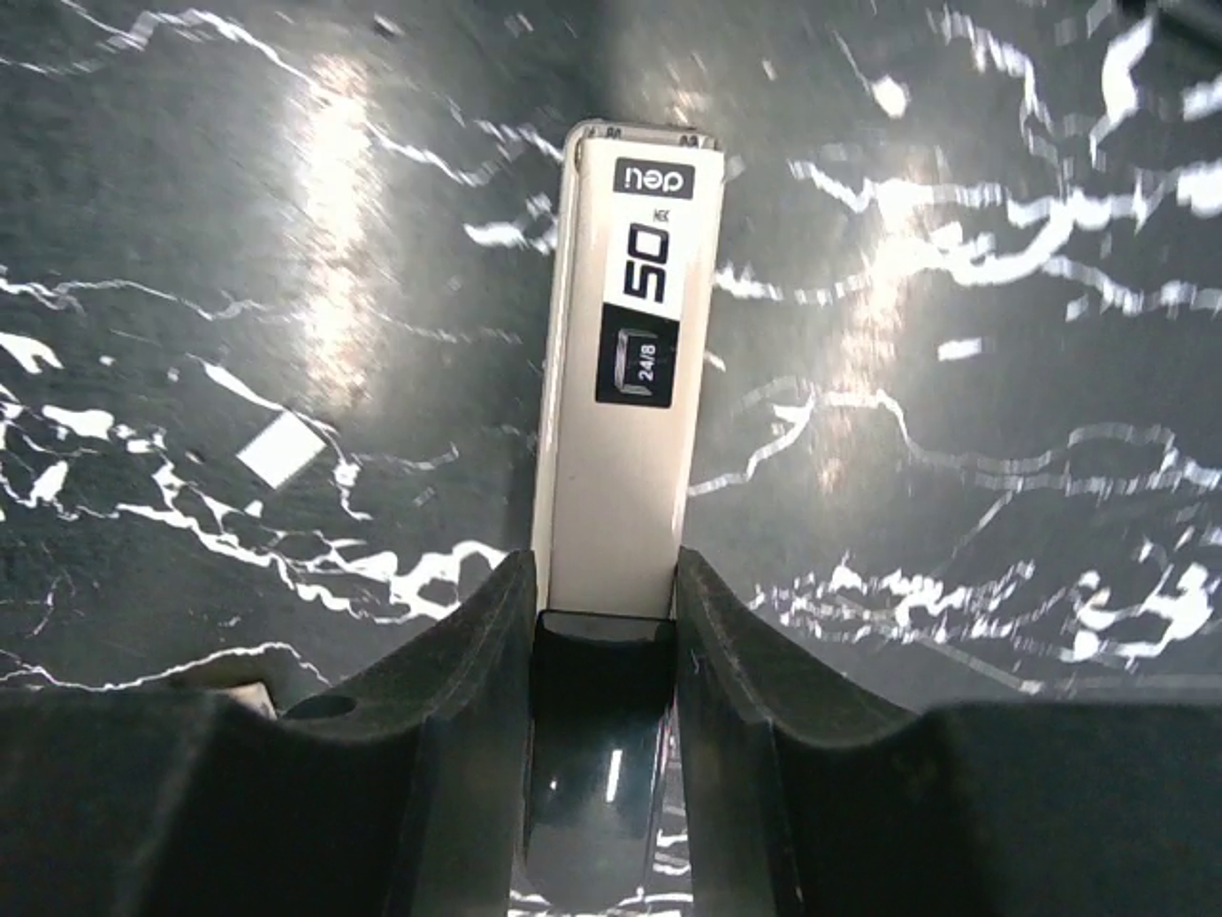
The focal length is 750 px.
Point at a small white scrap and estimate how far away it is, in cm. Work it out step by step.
Position in the image: (287, 447)
Edges: (263, 432), (300, 468)
Size in the image = √((300 - 263)² + (468 - 432)²) = 52 px
Real size ≈ 1.2 cm
Distance = focal length × real size / size in the image = 750 × 1.2 / 52 = 17.3 cm
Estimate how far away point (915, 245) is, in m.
0.165
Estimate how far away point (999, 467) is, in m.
0.192
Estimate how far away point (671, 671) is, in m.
0.134
